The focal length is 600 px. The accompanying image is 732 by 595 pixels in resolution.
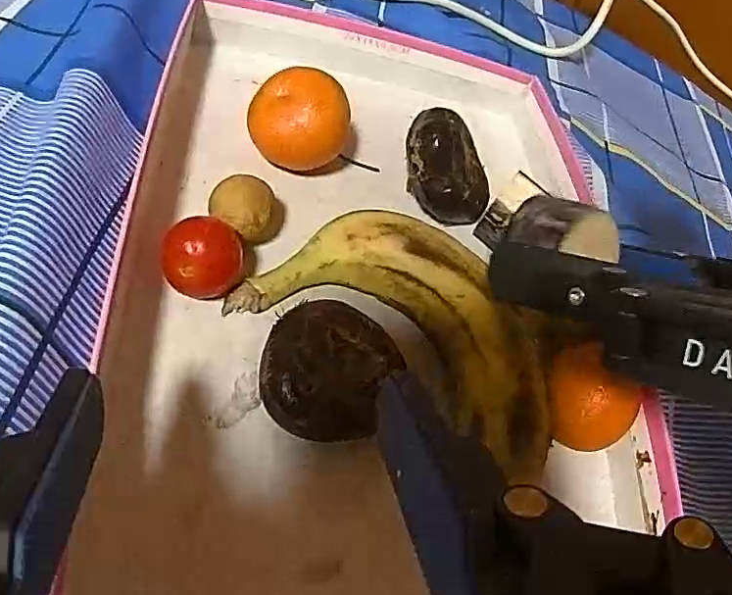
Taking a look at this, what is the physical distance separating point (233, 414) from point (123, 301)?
0.047m

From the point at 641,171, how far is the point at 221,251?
0.991ft

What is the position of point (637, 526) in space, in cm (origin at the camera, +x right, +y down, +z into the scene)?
(10.1, 8.4, 19.3)

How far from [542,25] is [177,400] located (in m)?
0.408

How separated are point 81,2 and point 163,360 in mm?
212

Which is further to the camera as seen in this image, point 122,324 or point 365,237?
point 365,237

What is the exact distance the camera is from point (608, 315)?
5.73 inches

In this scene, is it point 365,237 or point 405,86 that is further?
point 405,86

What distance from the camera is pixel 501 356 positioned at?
0.627ft

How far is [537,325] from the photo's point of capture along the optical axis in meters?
0.204

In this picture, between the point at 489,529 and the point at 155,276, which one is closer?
the point at 489,529

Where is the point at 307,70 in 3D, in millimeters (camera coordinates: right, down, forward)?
(-21, -88, 223)

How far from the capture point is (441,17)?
1.173 feet

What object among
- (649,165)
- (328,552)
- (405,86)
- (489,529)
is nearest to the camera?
(489,529)

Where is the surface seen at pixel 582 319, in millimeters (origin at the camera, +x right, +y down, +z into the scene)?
(62, 7, 165)

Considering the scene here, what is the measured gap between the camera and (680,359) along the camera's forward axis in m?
0.125

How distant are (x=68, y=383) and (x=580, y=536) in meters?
0.090

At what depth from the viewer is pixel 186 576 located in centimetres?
14.4

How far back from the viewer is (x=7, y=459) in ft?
0.260

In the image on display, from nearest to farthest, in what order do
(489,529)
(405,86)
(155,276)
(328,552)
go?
(489,529) → (328,552) → (155,276) → (405,86)

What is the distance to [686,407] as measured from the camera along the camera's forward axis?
248mm

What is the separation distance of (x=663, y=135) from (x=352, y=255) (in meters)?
0.342

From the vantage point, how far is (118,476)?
0.151m
